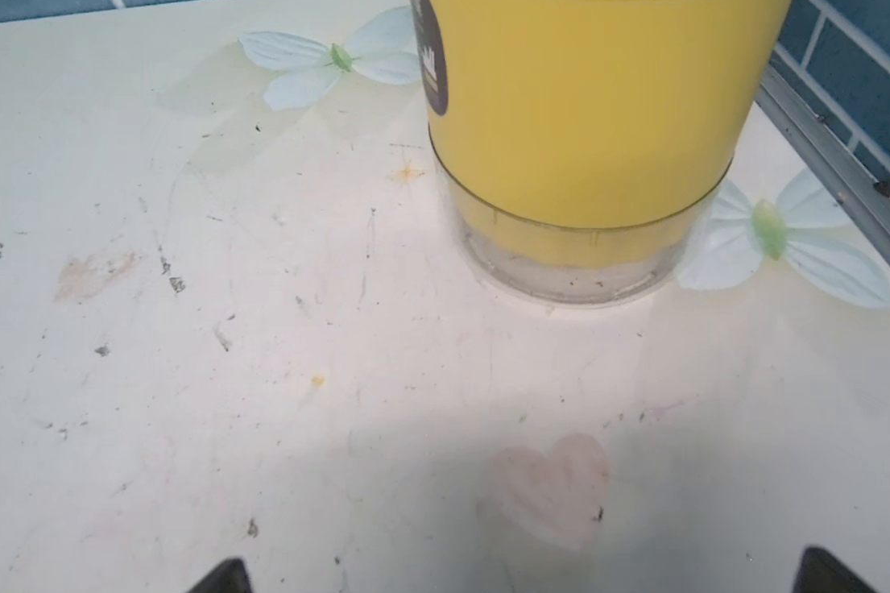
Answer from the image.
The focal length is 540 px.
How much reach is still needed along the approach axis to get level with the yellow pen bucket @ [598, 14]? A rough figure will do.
In the gripper's forward direction, the gap from the tips to the yellow pen bucket @ [598, 14] measures 3 inches.
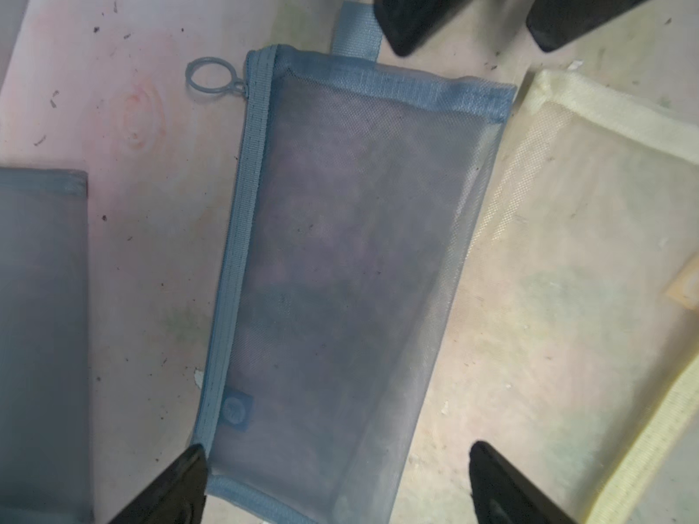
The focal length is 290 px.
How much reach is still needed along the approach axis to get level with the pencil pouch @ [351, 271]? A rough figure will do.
In the gripper's forward direction, the gap from the tips to the pencil pouch @ [351, 271] measures 3 inches.
